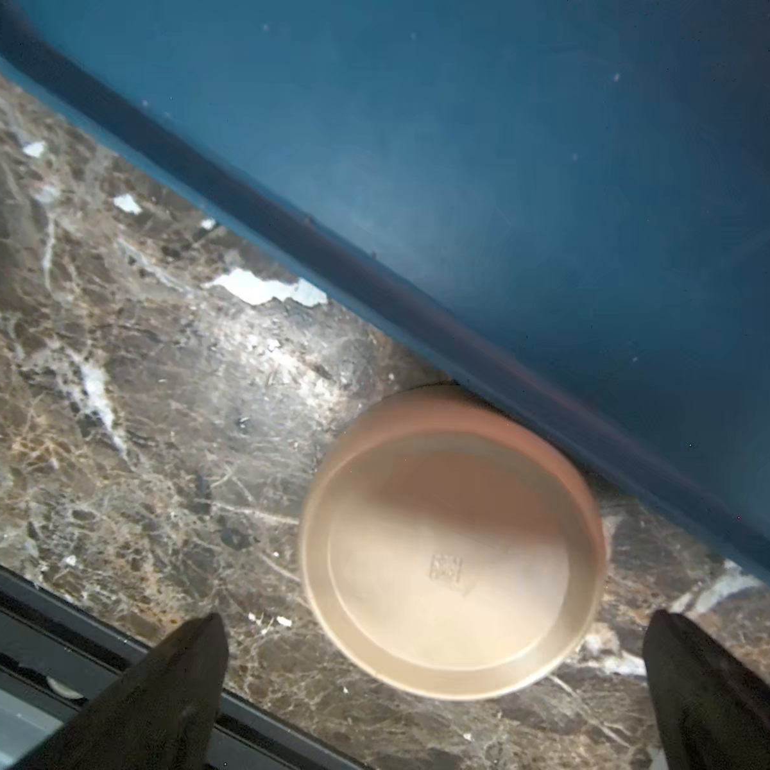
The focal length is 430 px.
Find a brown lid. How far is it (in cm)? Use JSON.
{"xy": [504, 591], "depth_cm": 10.5}
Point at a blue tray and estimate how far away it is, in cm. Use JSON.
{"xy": [697, 220], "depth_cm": 9.5}
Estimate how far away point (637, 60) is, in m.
0.088
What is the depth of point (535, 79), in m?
0.091
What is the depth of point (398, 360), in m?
0.117
